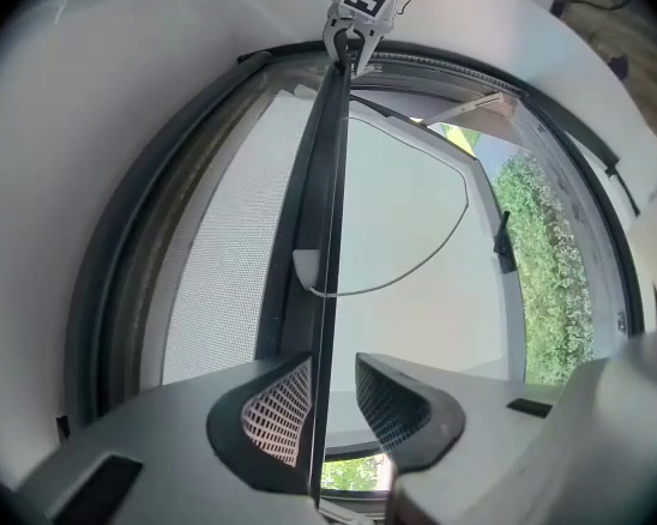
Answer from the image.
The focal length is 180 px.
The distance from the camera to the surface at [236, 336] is 22.5 cm.
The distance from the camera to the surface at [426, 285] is 32.5 cm.
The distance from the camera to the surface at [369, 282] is 29.9 cm.
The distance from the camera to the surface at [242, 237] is 27.2 cm.
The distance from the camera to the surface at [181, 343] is 20.2 cm.
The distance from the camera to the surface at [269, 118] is 37.5 cm.
